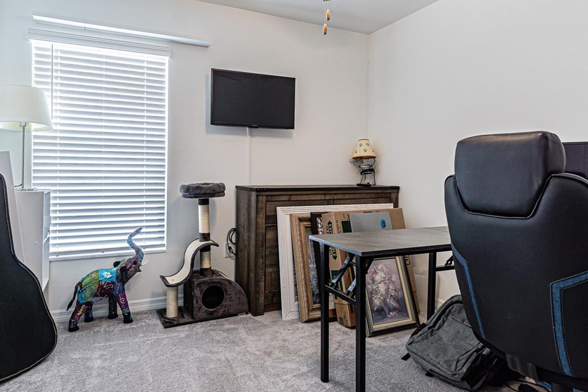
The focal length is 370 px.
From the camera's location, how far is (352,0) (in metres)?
3.16

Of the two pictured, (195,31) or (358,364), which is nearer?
(358,364)

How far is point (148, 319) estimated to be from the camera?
2873 mm

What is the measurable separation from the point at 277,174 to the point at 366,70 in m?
1.56

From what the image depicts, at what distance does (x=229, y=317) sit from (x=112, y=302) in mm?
935

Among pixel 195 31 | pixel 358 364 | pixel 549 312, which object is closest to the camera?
pixel 549 312

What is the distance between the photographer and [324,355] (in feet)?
6.87

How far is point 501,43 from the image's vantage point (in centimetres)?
283

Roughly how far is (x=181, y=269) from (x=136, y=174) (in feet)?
2.94

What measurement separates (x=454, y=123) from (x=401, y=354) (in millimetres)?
1865

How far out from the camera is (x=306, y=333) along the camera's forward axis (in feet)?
9.17

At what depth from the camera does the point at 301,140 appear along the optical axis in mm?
3701

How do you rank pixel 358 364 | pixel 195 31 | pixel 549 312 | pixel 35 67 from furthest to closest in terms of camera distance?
pixel 195 31, pixel 35 67, pixel 358 364, pixel 549 312

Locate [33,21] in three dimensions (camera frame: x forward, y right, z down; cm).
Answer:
(254, -196, -131)

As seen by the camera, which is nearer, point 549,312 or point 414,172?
point 549,312

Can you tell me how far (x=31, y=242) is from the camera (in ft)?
7.32

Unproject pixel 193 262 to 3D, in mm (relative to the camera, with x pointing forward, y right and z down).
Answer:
(3000, -848, 550)

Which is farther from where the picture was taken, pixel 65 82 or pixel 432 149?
pixel 432 149

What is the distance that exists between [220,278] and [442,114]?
2331mm

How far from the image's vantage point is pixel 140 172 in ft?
9.88

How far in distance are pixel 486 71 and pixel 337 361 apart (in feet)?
7.81

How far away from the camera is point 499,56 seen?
2.85m

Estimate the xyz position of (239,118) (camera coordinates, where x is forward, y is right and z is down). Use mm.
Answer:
(3271, -508, -702)
